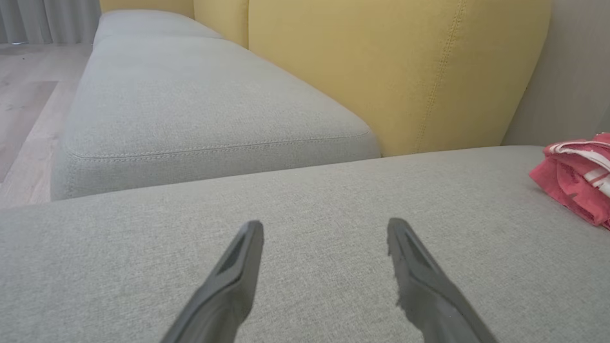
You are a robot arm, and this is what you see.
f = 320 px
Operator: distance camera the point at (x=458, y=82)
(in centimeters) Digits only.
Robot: 58.5
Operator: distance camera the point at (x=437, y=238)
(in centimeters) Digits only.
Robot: 25.1
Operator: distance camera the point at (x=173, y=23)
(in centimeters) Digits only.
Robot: 175.0
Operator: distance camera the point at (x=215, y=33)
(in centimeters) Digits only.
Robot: 171.0
